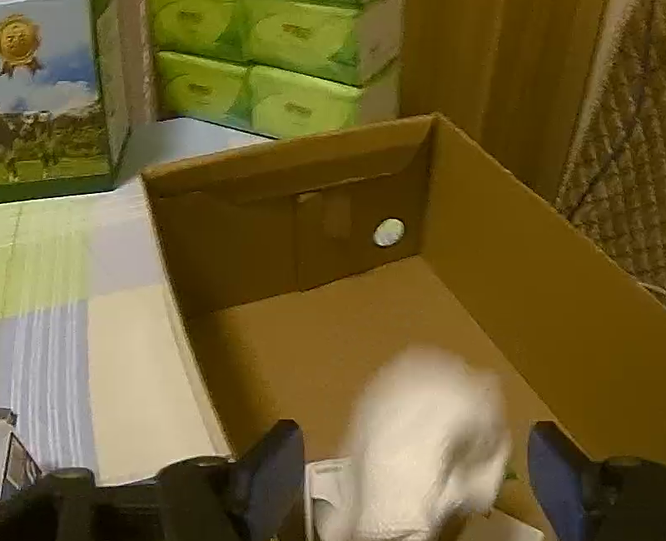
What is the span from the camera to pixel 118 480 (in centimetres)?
34.6

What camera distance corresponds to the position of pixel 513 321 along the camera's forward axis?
406 millimetres

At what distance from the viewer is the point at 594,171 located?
0.831m

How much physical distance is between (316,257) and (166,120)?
336 mm

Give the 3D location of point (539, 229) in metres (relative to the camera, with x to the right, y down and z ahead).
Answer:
(0.121, -0.025, 0.354)

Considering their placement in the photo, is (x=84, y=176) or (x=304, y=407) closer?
(x=304, y=407)

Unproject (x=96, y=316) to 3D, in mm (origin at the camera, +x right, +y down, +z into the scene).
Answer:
(-181, 34, 449)

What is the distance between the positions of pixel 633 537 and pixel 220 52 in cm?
62.2

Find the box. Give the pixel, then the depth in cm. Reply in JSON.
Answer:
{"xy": [612, 295], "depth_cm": 30.6}

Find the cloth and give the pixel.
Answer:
[424, 466]

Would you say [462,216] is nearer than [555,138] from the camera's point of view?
Yes

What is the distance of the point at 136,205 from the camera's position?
559 mm

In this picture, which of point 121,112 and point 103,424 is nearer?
point 103,424

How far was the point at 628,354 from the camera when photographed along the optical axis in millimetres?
304

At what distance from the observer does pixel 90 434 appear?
0.371 m

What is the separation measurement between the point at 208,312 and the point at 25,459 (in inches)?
6.94

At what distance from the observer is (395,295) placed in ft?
1.549

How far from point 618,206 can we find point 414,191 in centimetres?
47.8

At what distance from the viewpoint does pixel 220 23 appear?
1.934 feet
